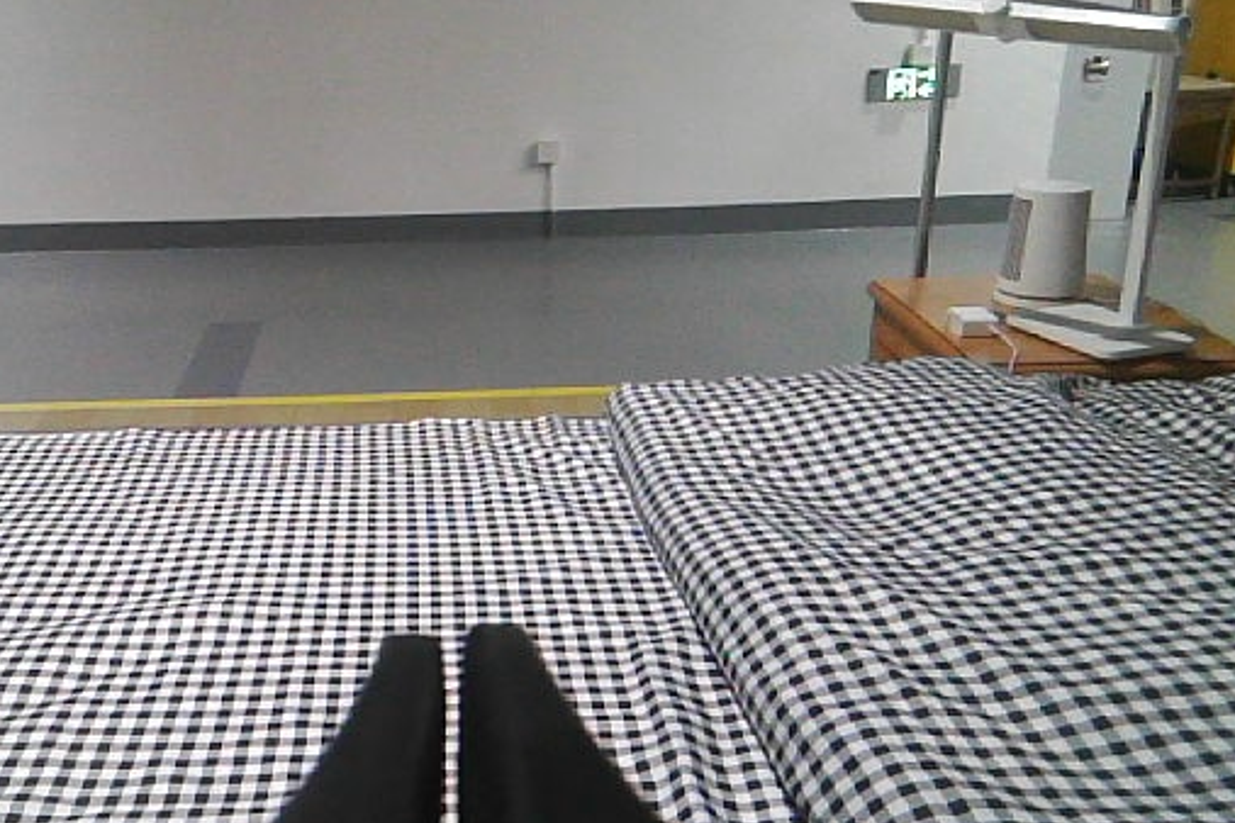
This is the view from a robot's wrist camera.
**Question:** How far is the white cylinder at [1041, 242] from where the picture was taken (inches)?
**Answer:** About 72.0 in.

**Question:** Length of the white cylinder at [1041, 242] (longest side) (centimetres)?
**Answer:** About 17.3 cm.

